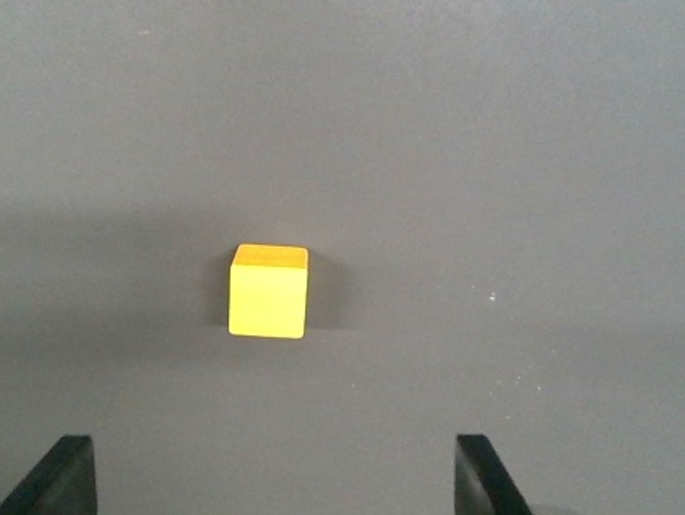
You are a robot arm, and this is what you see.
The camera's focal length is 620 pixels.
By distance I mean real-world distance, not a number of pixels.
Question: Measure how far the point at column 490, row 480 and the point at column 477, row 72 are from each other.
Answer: It's about 341 millimetres.

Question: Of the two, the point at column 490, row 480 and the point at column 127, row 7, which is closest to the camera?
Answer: It's the point at column 490, row 480.

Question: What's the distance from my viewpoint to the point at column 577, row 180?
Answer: Roughly 444 millimetres.

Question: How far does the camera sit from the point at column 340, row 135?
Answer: 424 millimetres from the camera.

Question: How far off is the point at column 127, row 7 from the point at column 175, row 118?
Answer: Around 77 millimetres.

